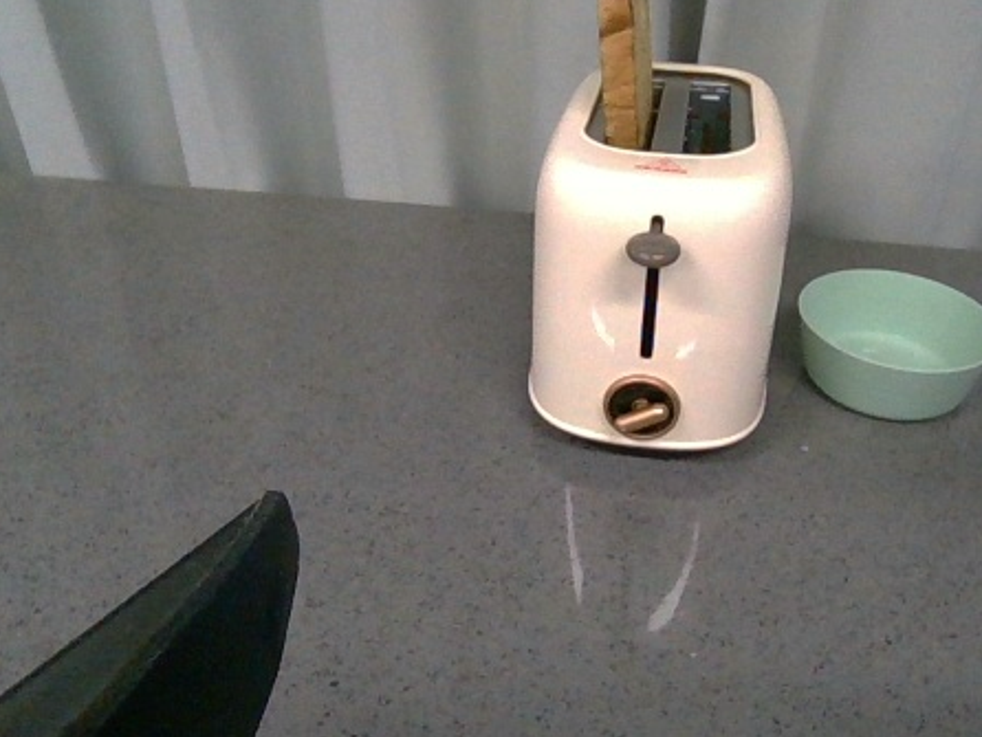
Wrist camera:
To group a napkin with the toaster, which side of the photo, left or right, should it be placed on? right
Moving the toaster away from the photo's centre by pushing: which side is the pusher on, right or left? left
